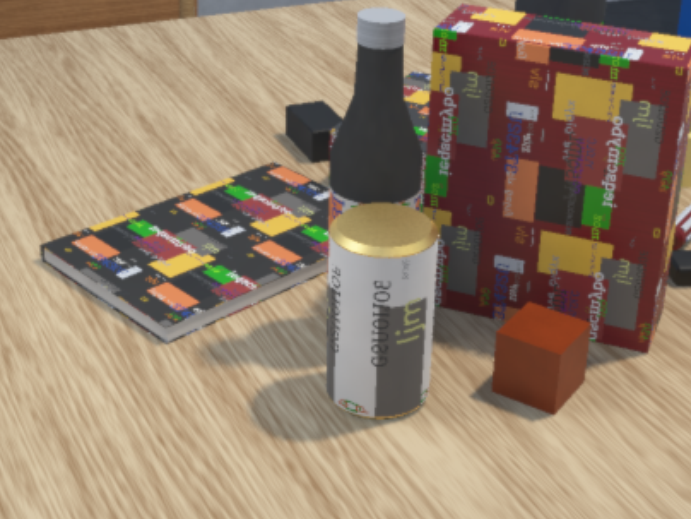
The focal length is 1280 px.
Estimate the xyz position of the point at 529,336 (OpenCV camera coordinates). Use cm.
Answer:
(11.6, 4.9, 81.0)

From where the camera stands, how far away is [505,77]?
82.6cm

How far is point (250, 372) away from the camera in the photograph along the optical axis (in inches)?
33.53

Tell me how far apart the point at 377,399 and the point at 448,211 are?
0.522 ft

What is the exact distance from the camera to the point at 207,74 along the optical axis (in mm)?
1323

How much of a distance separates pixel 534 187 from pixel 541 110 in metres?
0.056

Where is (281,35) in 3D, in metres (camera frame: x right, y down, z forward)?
(-0.073, -0.253, 1.438)

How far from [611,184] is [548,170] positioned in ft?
0.142

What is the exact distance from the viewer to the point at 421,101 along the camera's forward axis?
110.2 cm

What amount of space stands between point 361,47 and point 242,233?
9.84 inches

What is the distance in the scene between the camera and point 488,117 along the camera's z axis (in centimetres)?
84.4

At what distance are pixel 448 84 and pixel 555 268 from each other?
147mm

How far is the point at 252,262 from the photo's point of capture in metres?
0.951

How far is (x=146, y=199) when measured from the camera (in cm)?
106.9

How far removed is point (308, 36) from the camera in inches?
56.51

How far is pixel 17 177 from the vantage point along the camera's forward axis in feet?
3.611

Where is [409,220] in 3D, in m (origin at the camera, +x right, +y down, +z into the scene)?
(0.039, -0.024, 0.780)
